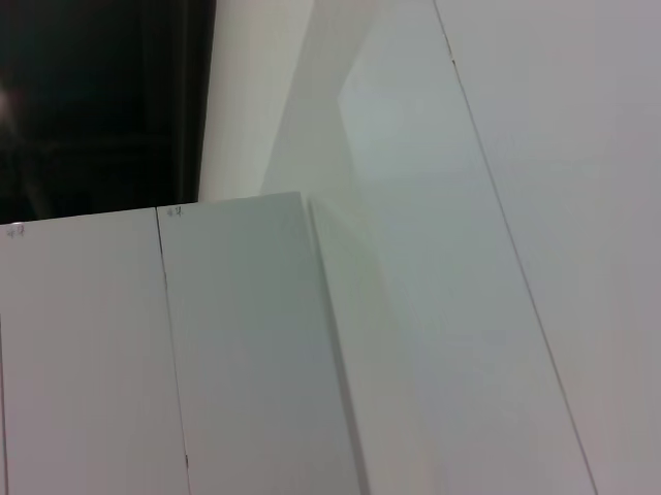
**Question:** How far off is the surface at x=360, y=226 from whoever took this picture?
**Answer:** The depth of the surface at x=360, y=226 is 99.7 cm.

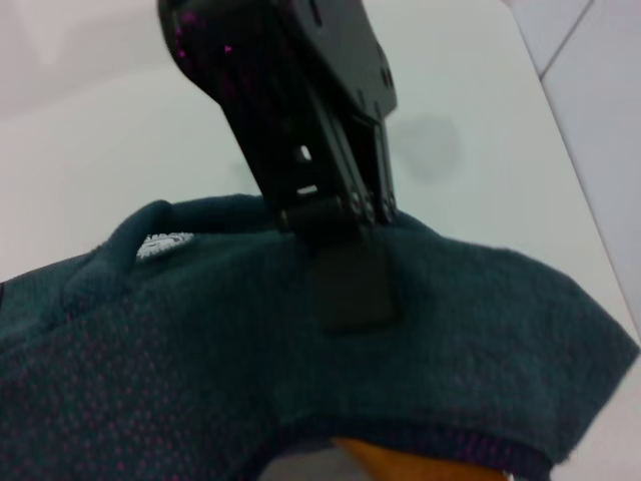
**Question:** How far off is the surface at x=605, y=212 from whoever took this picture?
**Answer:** The depth of the surface at x=605, y=212 is 44.6 cm.

